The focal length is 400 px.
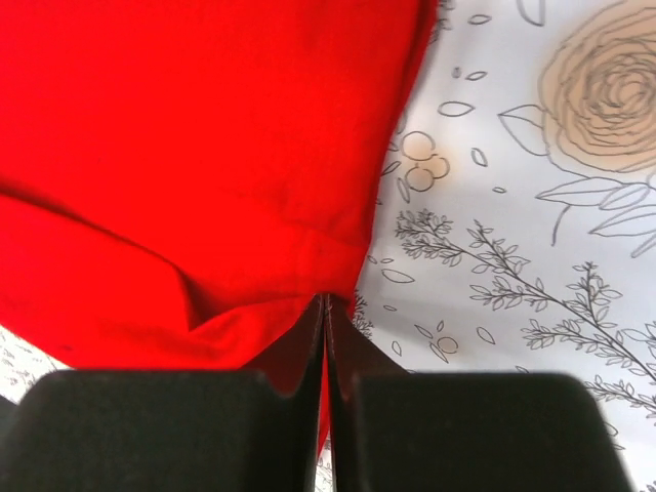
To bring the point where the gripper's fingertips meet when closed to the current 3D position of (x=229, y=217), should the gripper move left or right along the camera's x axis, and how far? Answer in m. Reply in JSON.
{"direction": "left", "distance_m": 0.035}

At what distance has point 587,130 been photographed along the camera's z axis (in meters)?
0.099

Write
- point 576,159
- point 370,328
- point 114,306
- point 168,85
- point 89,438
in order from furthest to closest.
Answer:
1. point 114,306
2. point 370,328
3. point 168,85
4. point 576,159
5. point 89,438

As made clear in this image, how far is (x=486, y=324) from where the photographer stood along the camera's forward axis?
135mm

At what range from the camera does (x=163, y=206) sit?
159 millimetres

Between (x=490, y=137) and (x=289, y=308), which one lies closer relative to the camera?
(x=490, y=137)

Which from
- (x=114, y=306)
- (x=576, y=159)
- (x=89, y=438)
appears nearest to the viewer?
(x=89, y=438)

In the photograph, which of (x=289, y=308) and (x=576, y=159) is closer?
(x=576, y=159)

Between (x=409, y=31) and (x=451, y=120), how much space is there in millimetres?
25

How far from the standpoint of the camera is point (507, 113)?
0.341 feet

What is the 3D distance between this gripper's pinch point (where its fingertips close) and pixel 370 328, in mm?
21

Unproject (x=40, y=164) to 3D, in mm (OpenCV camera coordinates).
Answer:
(-126, -38, 174)

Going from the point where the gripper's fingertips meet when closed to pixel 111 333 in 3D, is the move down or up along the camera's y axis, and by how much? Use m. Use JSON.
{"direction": "down", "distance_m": 0.024}

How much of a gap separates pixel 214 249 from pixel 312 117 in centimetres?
6.9

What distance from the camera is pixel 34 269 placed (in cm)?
21.1

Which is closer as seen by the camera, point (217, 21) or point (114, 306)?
point (217, 21)

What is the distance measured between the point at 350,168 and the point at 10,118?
0.149m

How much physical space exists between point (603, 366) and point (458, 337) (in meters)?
0.044

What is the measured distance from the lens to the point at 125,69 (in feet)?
0.443

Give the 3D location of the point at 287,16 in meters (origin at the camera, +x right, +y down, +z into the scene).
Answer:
(-0.011, -0.064, 0.110)

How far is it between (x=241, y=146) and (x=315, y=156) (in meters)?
0.026

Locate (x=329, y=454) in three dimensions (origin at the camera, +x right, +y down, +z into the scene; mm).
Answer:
(0, 30, 59)

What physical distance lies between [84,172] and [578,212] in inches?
7.12

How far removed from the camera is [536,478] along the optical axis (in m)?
0.029

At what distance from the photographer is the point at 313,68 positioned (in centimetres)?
11.4

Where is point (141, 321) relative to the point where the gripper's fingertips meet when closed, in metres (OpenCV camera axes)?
(-0.090, 0.016, 0.047)

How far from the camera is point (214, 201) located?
0.148m
